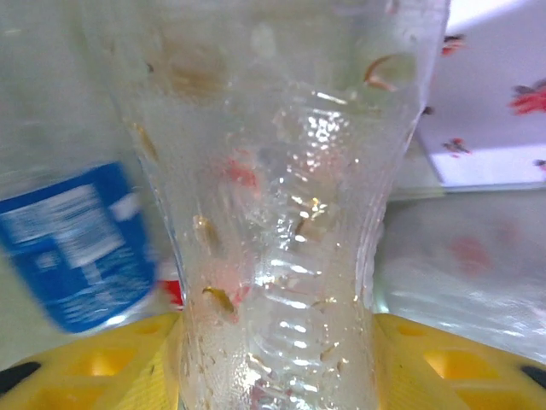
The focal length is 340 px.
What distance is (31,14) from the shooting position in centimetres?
18.5

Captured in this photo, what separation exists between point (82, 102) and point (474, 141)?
699 mm

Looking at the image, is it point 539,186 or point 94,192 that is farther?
point 539,186

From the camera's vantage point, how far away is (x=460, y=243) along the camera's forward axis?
1.442ft

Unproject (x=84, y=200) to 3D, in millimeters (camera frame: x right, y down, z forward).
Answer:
(-91, -2, 160)

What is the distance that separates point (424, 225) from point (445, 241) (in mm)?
43

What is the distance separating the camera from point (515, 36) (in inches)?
17.98

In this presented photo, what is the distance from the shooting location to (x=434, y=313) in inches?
17.60

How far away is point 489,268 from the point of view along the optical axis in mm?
404

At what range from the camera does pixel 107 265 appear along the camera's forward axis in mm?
168

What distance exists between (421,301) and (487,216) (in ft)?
0.47

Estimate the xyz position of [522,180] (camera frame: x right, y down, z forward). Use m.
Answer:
(0.553, -0.053, 0.736)

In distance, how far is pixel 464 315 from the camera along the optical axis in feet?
1.38

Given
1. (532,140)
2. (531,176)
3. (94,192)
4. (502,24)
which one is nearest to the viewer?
(94,192)

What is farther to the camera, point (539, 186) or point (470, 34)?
point (539, 186)

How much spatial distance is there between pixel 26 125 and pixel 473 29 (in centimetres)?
54.0

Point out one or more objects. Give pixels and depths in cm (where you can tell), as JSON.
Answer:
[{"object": "blue-label bottle", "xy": [77, 248], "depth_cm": 15.5}, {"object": "clear bottle", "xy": [273, 213]}]

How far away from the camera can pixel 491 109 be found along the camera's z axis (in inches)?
22.87
